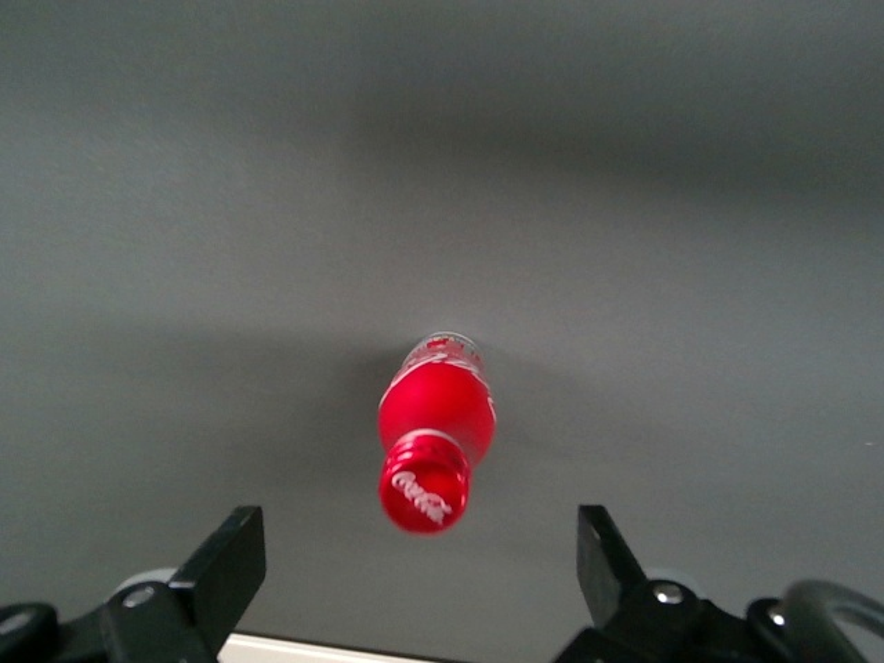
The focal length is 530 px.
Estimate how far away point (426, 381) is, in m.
0.21
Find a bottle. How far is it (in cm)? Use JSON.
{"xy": [437, 420], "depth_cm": 19.0}
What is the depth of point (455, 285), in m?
0.33
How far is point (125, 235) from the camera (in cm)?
33.0
